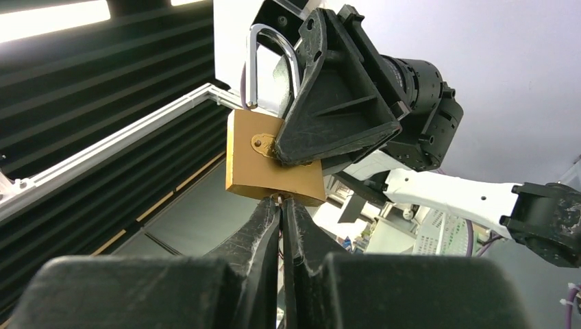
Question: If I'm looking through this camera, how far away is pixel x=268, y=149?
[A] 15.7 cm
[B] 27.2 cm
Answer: A

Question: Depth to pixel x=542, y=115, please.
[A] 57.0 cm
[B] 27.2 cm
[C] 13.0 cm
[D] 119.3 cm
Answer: A

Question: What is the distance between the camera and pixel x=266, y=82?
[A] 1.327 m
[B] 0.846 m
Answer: B

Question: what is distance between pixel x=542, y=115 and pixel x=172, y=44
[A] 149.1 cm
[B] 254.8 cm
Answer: B

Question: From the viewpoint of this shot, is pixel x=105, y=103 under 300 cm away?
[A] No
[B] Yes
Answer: B

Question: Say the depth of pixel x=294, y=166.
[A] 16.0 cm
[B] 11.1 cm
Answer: A

